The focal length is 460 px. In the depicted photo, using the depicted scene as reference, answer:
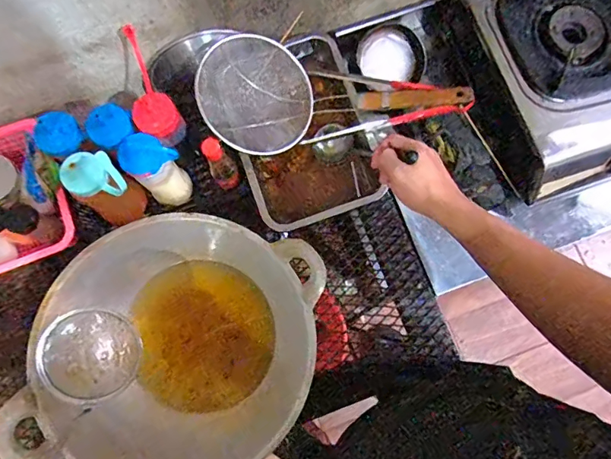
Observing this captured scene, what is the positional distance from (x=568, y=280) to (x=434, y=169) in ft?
0.613

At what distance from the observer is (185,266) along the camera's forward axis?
74.3 centimetres

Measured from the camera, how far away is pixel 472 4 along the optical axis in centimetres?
71.7

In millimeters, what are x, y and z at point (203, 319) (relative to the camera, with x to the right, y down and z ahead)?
(-165, 145, 740)

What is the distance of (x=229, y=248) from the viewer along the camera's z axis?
2.332 feet

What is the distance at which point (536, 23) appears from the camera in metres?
0.710

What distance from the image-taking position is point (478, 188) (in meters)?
0.762

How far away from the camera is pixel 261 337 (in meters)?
0.748

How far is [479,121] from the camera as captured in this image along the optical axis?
30.38 inches

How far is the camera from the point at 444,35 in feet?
2.632

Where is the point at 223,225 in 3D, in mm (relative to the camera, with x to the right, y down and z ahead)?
(-125, -6, 697)

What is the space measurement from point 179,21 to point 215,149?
0.211 m

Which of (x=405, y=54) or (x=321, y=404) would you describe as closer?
(x=321, y=404)

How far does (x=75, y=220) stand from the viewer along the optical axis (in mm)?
726

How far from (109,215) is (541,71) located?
71.4cm

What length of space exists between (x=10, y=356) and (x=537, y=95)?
93.1cm

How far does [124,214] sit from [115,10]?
1.003 ft

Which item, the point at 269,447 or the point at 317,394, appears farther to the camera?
the point at 317,394

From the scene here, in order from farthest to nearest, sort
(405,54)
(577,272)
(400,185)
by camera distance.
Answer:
(405,54) > (400,185) > (577,272)

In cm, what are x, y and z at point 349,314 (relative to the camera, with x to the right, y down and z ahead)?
(7.3, 13.9, 75.1)

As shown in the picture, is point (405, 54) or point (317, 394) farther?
point (405, 54)

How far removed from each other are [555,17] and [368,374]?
62.8cm

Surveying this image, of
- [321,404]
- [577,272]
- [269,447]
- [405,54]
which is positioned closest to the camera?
[577,272]
